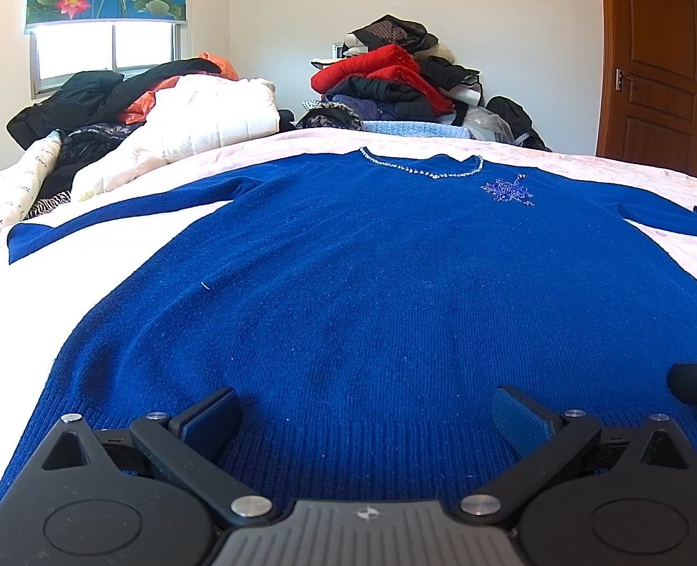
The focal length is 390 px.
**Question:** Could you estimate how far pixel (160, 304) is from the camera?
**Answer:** 20.9 centimetres

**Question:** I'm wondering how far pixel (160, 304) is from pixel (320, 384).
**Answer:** 11.6 centimetres

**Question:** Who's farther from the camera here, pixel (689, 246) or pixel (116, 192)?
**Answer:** pixel (116, 192)

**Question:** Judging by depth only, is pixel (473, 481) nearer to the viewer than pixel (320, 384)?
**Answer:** yes

